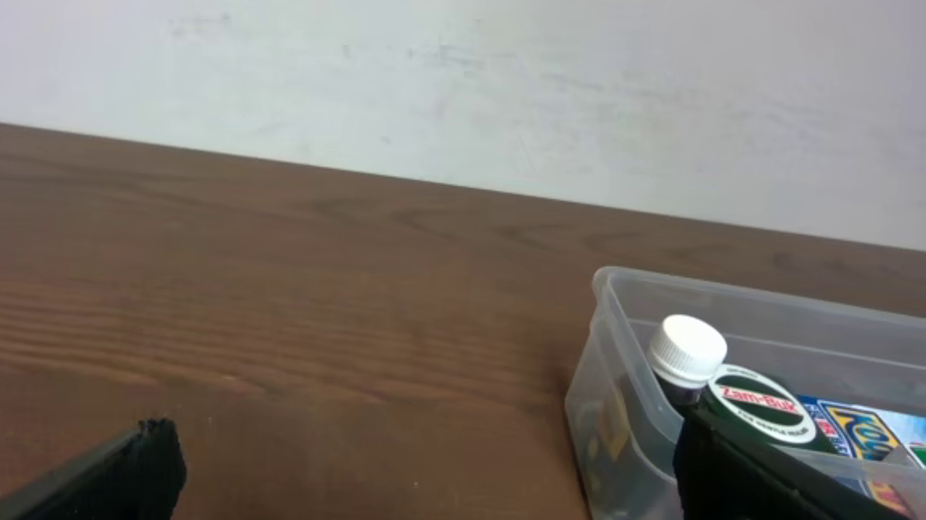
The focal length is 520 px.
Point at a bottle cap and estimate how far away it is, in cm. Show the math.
Position in the image: (689, 344)
Edge pixels: (670, 383), (701, 321)
Size in the image = √((701 − 670)² + (383 − 321)²) = 69 px
Real size ≈ 3.3 cm
Distance = focal length × real size ÷ size in the image = 520 × 3.3 ÷ 69 = 24.9 cm
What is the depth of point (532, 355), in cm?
38.7
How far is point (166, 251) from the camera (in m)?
0.419
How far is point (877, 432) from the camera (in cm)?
32.5
